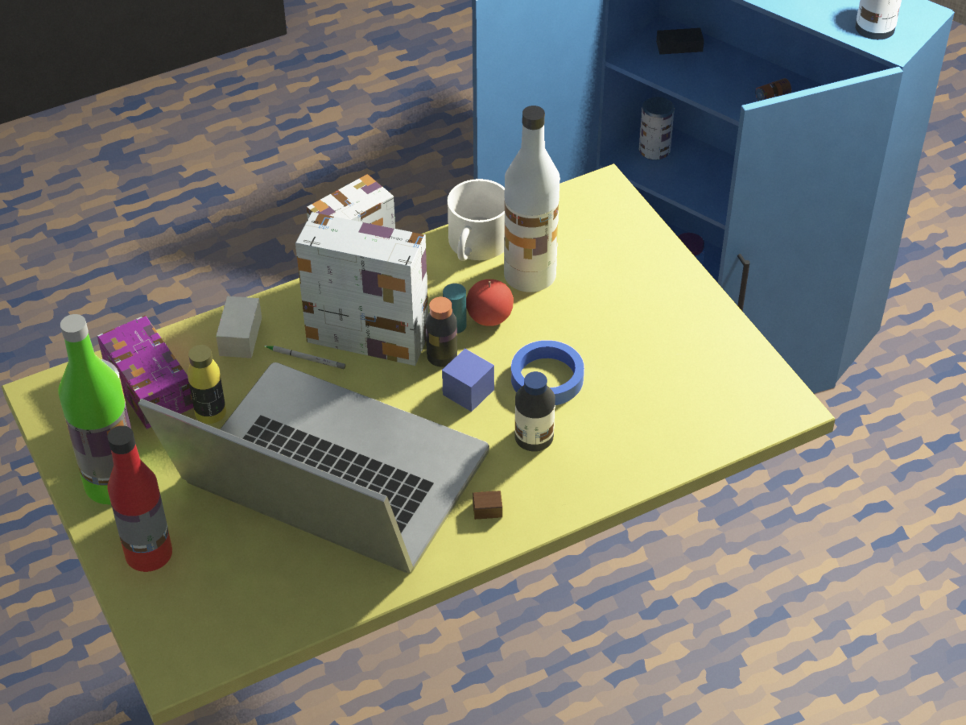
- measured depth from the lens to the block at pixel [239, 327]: 2.46 metres
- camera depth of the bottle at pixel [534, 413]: 2.30 metres
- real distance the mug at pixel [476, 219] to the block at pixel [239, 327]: 0.42 metres
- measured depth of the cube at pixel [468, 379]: 2.38 metres
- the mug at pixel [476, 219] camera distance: 2.65 metres
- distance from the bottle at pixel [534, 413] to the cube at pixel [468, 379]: 0.12 metres
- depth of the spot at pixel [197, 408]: 2.37 metres
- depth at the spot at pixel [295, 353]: 2.47 metres
